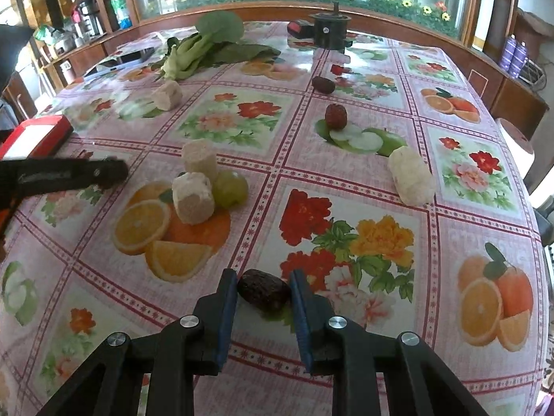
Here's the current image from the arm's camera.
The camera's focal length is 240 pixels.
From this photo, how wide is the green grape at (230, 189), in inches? About 0.9 in.
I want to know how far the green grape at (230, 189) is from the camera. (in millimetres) About 148 mm.
